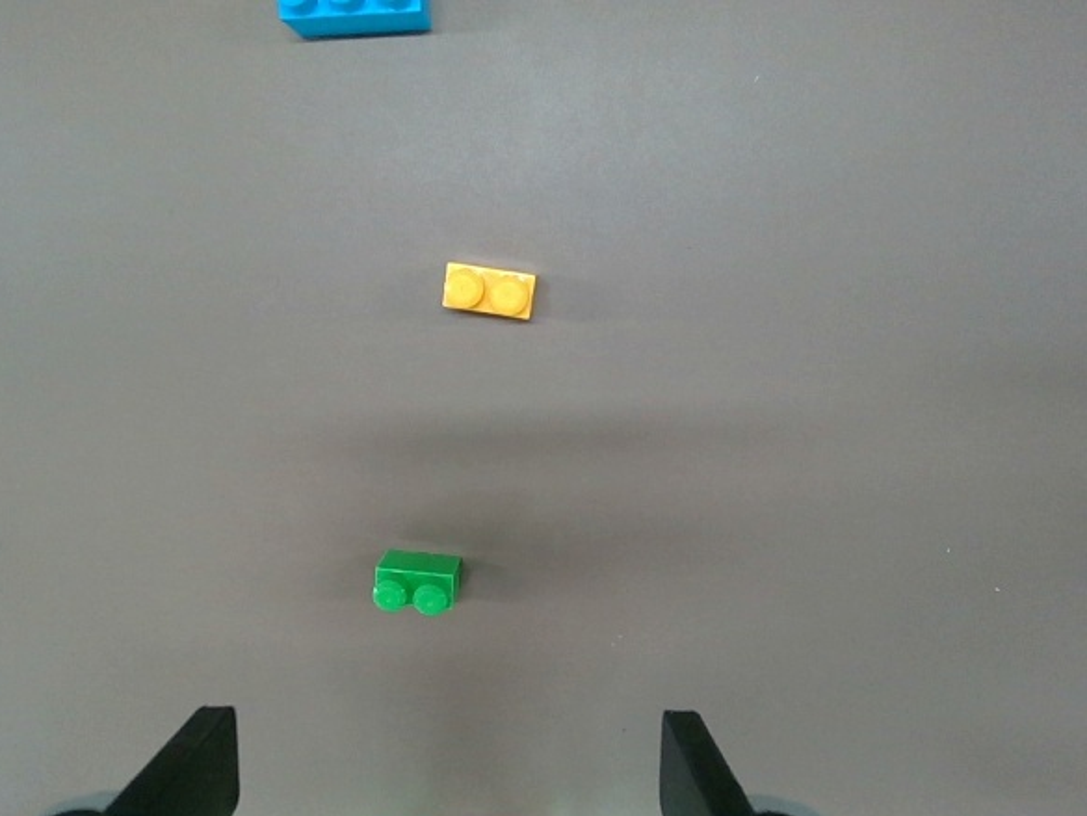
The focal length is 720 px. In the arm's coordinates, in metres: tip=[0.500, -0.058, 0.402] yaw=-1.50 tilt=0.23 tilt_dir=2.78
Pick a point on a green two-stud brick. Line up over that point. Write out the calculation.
Green two-stud brick: pixel (417, 580)
Where the gripper would land: (534, 381)
Gap right in the image ≈ -0.090 m
Gap up in the image ≈ -0.149 m
Image right, in the arm's axes = (cos(yaw), sin(yaw)) = (cos(-1.50), sin(-1.50)) = (0.071, -0.997)
Image up, in the arm's axes = (-sin(yaw), cos(yaw)) = (0.997, 0.071)
Move = gap right × image right + gap up × image up = -0.090 × (0.071, -0.997) + (-0.149) × (0.997, 0.071) = (-0.155, 0.079) m
New position = tip + move = (0.500, -0.058) + (-0.155, 0.079) = (0.345, 0.021) m
Distance to move = √((-0.155)² + 0.079²) = 0.174 m
Lined up before the move (within 0.02 m)? 0.174 ≥ 0.02, so no
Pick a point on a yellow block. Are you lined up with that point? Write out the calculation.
Yellow block: pixel (489, 290)
Where the gripper would land: (534, 381)
Gap right in the image ≈ -0.029 m
Gap up in the image ≈ 0.071 m
Image right, in the arm's axes = (cos(yaw), sin(yaw)) = (cos(-1.50), sin(-1.50)) = (0.071, -0.997)
Image up, in the arm's axes = (-sin(yaw), cos(yaw)) = (0.997, 0.071)
Move = gap right × image right + gap up × image up = -0.029 × (0.071, -0.997) + 0.071 × (0.997, 0.071) = (0.069, 0.034) m
New position = tip + move = (0.500, -0.058) + (0.069, 0.034) = (0.569, -0.024) m
Distance to move = √(0.069² + 0.034²) = 0.077 m
Lined up (within 0.02 m)? 0.077 ≥ 0.02, so no
